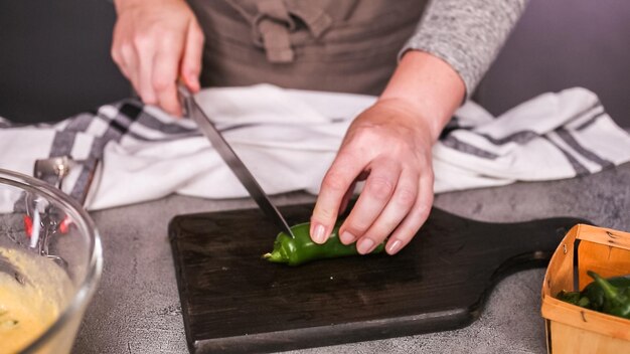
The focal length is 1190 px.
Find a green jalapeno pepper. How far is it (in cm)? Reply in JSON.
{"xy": [309, 247], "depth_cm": 98.5}
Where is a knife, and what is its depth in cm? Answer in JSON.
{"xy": [231, 158], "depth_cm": 106.2}
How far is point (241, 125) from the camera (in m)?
1.204
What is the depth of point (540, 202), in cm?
114.6
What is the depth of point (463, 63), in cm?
113.6
